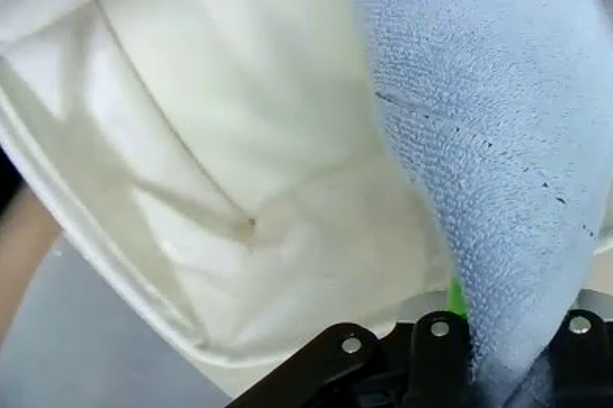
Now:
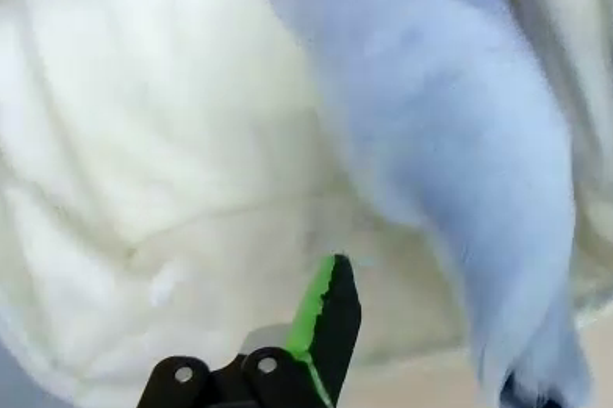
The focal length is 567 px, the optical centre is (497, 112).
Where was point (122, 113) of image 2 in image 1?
[222, 102]
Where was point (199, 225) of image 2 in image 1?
[311, 184]
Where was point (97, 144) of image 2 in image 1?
[204, 134]
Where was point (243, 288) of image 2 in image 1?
[364, 234]
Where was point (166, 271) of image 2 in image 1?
[291, 232]
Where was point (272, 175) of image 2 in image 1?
[370, 127]
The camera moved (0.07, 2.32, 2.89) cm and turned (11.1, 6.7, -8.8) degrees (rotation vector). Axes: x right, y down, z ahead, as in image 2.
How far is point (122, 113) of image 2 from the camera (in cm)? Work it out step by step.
Match in image 1: (222, 102)
Lens distortion: too large to triangulate
Depth by eye: about 25.4 cm
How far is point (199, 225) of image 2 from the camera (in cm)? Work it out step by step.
Match in image 1: (311, 184)
Lens distortion: too large to triangulate
Depth by eye: about 27.8 cm
